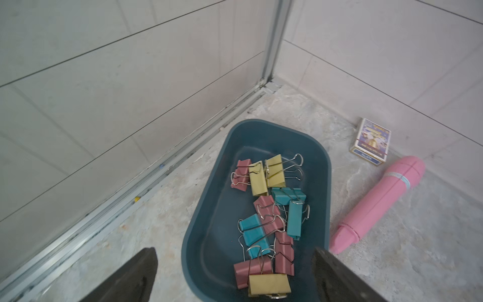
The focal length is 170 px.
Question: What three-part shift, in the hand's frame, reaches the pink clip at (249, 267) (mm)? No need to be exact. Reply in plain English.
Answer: 14 millimetres to the right, 131 millimetres down and 68 millimetres forward in the gripper frame.

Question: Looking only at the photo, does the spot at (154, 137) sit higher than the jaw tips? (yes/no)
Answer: Yes.

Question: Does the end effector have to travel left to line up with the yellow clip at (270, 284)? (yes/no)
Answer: no

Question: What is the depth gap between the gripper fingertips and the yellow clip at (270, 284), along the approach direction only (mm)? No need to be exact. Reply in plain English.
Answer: Approx. 51 millimetres.

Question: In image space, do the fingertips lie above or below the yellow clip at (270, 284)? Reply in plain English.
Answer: In the photo, the fingertips are above the yellow clip at (270, 284).

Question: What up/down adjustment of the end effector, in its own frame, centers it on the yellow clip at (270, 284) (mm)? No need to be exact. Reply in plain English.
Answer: That's 134 millimetres down, gripper frame.

